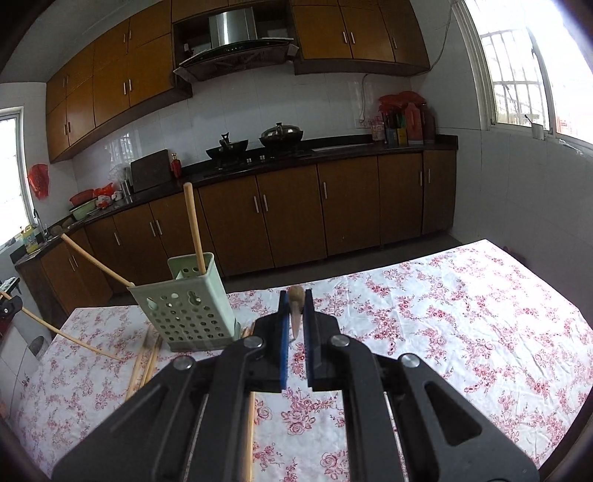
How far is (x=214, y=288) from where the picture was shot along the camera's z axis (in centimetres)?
27.2

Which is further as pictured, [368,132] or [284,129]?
[368,132]

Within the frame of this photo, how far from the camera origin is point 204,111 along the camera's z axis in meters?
1.559

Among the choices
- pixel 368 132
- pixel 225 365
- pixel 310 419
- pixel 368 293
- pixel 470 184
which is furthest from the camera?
pixel 368 132

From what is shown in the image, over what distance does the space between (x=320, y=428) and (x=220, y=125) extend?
77.26 inches

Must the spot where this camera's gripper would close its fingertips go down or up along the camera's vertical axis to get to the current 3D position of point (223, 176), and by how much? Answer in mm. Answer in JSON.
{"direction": "up", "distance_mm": 429}

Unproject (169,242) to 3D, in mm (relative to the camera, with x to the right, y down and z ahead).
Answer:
(-870, 2, 1404)

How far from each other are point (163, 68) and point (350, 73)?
4.989ft

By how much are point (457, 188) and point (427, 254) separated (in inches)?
24.33

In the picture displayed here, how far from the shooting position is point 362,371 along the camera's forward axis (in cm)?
6.2

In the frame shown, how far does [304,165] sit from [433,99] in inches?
53.58

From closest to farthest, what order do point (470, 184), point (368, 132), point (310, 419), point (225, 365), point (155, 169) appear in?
point (225, 365), point (310, 419), point (470, 184), point (155, 169), point (368, 132)

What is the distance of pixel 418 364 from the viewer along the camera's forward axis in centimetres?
6.2

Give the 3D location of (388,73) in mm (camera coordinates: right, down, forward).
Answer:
(845, -1527, 1526)

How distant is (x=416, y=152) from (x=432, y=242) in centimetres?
74.3

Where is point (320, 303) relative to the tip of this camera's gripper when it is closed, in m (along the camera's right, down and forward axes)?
(0.042, 0.071, 0.258)

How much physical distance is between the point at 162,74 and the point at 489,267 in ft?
6.512

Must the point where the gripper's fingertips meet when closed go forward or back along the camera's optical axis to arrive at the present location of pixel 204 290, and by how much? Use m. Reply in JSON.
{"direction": "forward", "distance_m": 0.133}

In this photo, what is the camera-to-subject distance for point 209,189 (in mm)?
1301

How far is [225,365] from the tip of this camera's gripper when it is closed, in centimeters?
6.9

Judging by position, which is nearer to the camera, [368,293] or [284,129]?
[368,293]

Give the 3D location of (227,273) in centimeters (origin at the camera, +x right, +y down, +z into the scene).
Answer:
(-48.6, 22.3, 156.4)

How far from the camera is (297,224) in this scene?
147.1 cm

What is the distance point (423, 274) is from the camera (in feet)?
1.329

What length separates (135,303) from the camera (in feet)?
4.693

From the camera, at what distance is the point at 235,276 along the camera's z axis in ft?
5.398

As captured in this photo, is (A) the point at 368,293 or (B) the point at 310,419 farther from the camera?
(A) the point at 368,293
